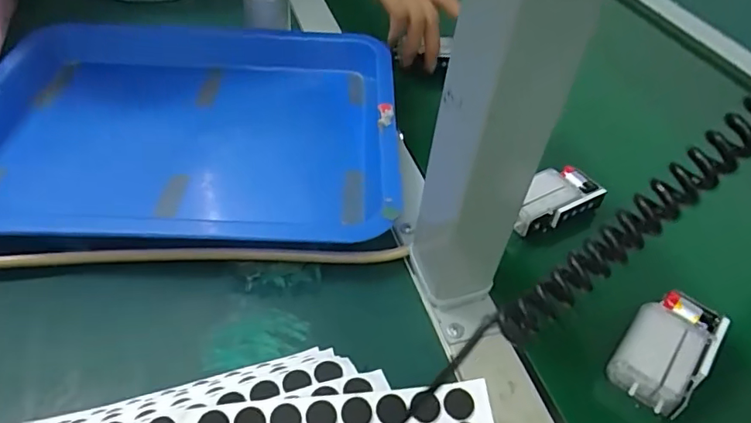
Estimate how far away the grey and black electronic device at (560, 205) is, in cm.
39.8
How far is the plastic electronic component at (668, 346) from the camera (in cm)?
31.0
